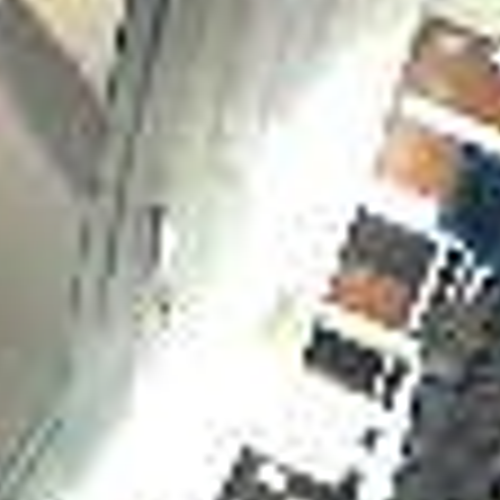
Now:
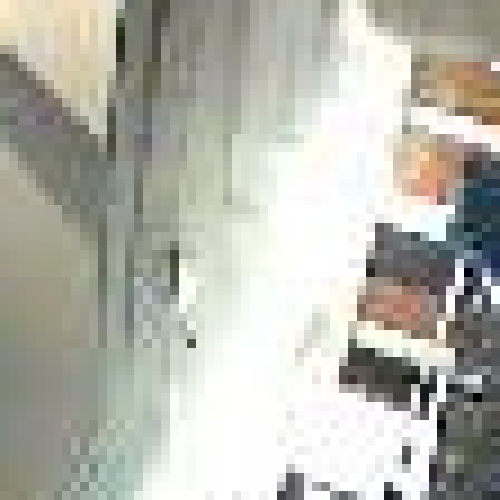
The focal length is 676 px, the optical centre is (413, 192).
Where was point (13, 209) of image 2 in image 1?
[2, 156]
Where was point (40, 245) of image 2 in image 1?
[26, 195]
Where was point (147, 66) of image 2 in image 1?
[152, 27]
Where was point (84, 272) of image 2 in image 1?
[69, 226]
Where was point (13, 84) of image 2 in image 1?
[15, 31]
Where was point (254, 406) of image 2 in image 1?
[219, 378]
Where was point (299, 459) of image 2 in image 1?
[257, 437]
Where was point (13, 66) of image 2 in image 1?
[18, 13]
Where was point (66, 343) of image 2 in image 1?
[42, 296]
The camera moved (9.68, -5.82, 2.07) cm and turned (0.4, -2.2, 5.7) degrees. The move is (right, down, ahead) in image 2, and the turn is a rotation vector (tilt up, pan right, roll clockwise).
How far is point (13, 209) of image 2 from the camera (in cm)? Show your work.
In image 1: (2, 156)
Lens distortion: too large to triangulate
Depth ≈ 368.6 cm
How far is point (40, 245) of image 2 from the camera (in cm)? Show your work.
In image 1: (26, 195)
Lens distortion: too large to triangulate
Depth ≈ 371.1 cm
